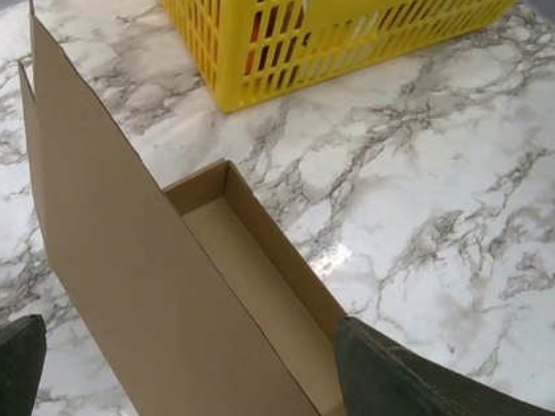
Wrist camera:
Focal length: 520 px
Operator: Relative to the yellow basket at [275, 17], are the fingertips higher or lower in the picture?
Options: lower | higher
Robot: lower
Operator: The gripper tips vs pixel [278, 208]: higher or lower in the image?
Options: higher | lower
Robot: lower
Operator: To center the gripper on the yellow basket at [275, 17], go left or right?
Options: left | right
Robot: right
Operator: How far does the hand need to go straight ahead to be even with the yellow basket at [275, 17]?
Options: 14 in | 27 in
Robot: 14 in
